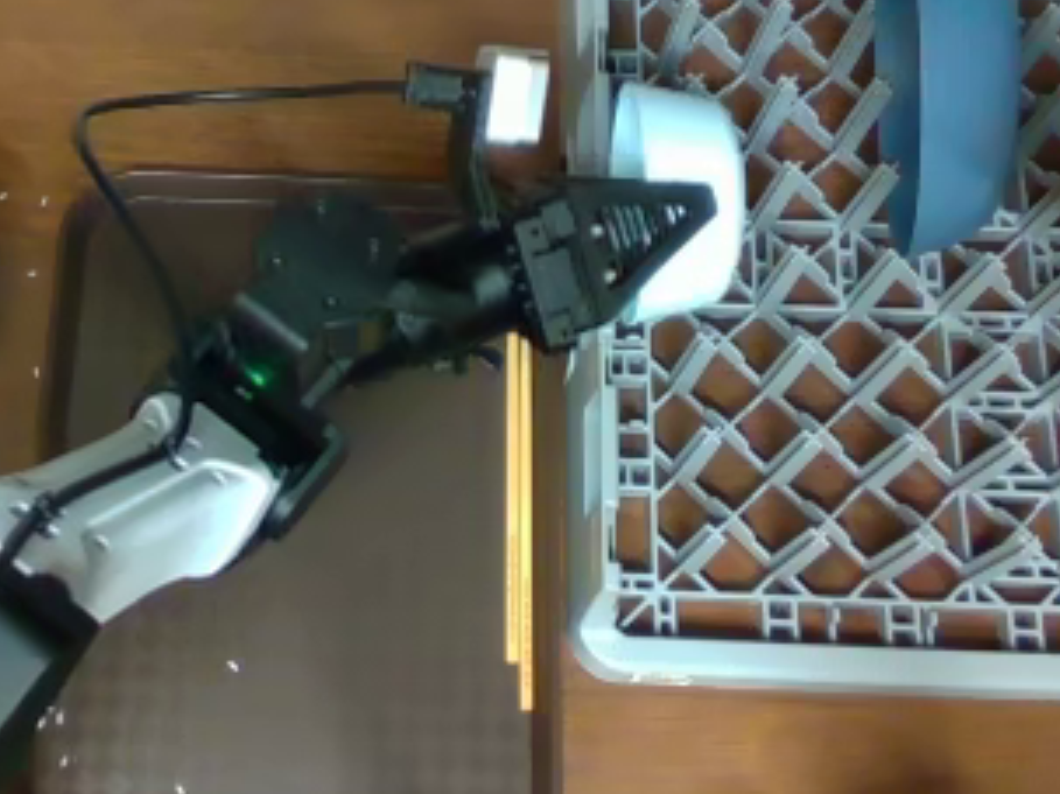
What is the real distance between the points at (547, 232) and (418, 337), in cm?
7.3
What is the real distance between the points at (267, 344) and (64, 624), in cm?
16.6
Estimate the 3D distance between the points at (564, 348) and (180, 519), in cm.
18.6
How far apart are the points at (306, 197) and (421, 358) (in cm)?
10.9
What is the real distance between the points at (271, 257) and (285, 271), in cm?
0.8
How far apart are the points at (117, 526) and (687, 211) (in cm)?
30.8
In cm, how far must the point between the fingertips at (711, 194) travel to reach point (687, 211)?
1.5
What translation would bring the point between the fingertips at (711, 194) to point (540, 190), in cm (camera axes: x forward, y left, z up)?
-3.4, 8.1, -0.2
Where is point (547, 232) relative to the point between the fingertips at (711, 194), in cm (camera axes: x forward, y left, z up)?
-5.7, 8.2, -2.1
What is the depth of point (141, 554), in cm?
56.0
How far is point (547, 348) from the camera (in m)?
0.672
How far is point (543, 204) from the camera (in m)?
0.655
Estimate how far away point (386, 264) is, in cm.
60.8
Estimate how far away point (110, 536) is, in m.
0.536
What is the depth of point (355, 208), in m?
0.615
